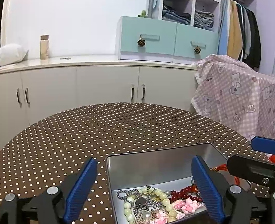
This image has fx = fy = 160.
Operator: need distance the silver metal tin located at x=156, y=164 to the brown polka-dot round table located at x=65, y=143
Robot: approx. 7.3 inches
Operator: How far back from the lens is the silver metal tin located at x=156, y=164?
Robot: approx. 7.4 inches
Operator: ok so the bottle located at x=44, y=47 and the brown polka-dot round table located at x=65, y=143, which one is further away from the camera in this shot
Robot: the bottle
